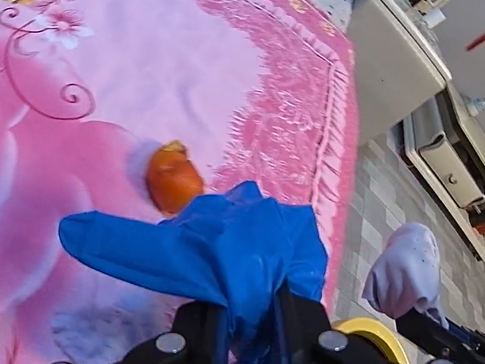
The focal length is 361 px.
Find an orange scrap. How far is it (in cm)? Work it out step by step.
Pixel: (174, 176)
Edges: (147, 192), (195, 165)
Apparent span = sqrt((195 - 147)^2 + (192 - 165)^2) = 55 px
Actual span ≈ 4.3 cm
Depth = focal length * actual span / apparent span = 361 * 4.3 / 55 = 28.2 cm
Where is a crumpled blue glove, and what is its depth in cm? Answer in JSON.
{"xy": [236, 255], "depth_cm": 10.3}
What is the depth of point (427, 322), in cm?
18.6
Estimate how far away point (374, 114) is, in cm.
137.1
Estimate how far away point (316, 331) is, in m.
0.083
